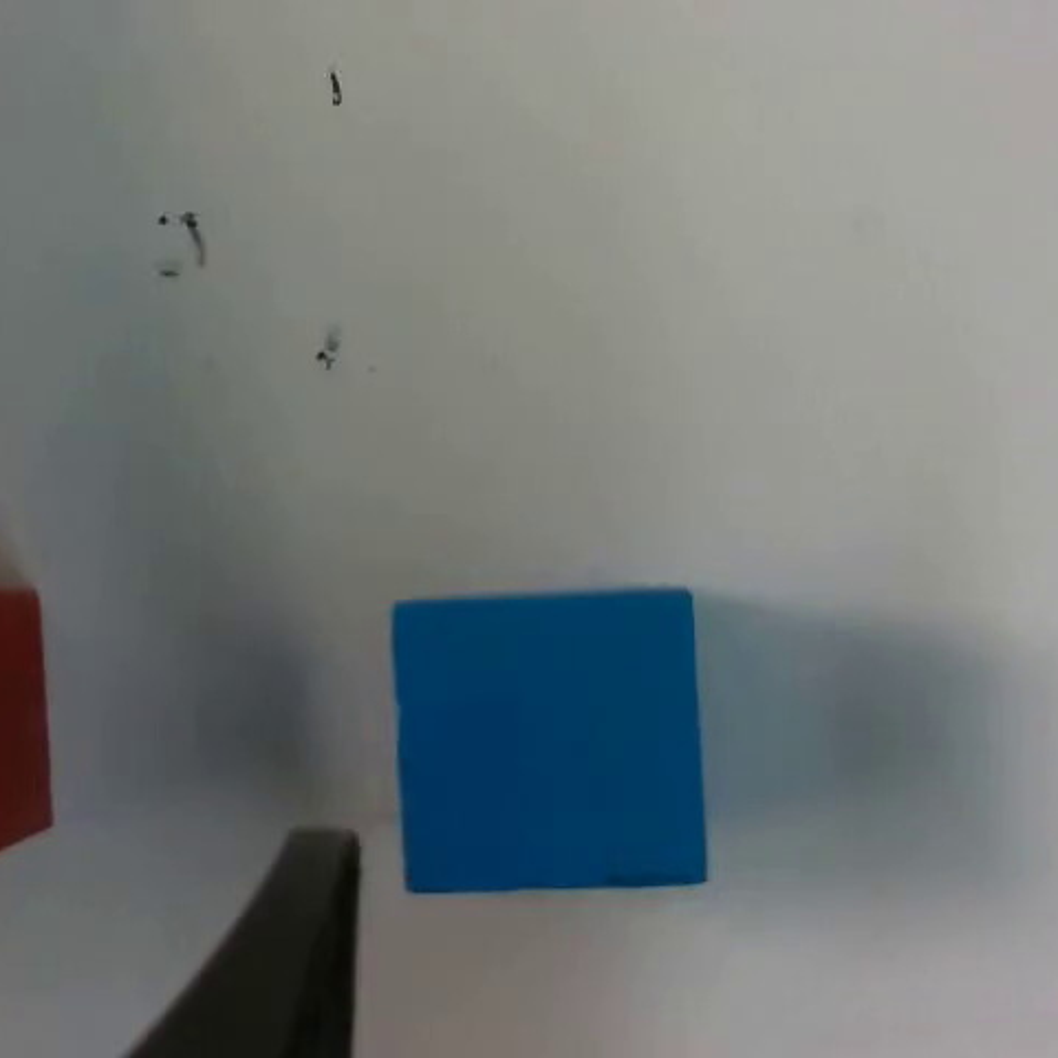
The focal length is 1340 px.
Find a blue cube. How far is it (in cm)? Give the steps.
Position in the image: (547, 706)
Edge pixels: (400, 750), (697, 735)
Span in pixels = √((697 − 400)² + (750 − 735)²) = 297 px
Real span ≈ 4.9 cm
Distance = focal length × real span ÷ span in pixels = 1340 × 4.9 ÷ 297 = 22.1 cm
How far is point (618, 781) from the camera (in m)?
0.220
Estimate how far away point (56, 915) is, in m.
0.278
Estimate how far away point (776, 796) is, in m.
0.266
